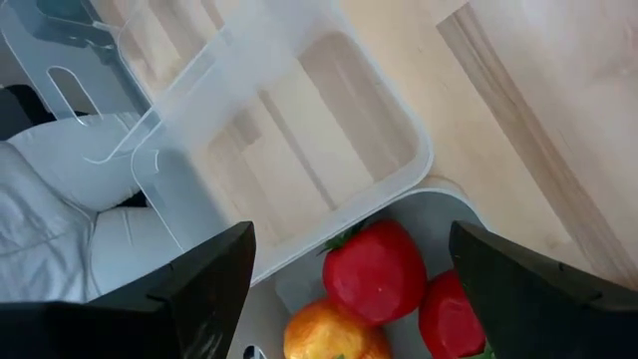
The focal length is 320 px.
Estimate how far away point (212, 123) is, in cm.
27.7
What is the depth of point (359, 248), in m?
0.202
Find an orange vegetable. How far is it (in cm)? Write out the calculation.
Position in the image: (326, 335)
Opposite edges: (286, 329), (380, 329)
Size in the image = 380 - 286 = 94 px
True size ≈ 6.9 cm
Distance = focal length × true size / size in the image = 320 × 6.9 / 94 = 23.5 cm
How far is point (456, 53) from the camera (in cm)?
20.9
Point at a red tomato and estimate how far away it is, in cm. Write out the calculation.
Position in the image: (375, 277)
Opposite edges: (329, 297), (420, 255)
Size in the image = √((420 - 329)² + (297 - 255)²) = 100 px
True size ≈ 6.5 cm
Distance = focal length × true size / size in the image = 320 × 6.5 / 100 = 20.8 cm
